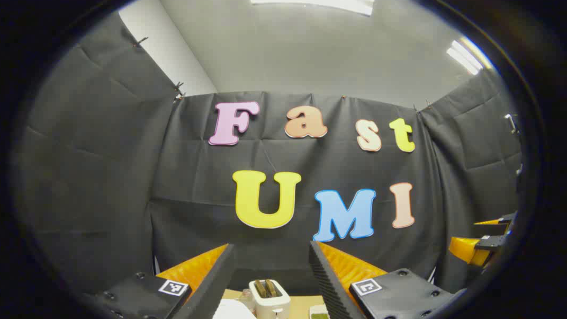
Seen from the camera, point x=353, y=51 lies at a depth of 1700 millimetres.
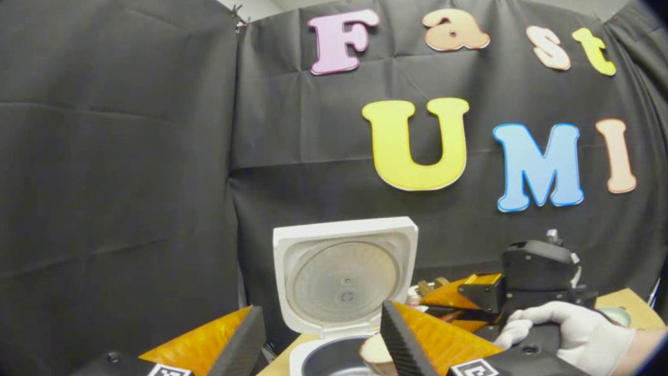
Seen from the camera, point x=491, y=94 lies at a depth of 756 millimetres.
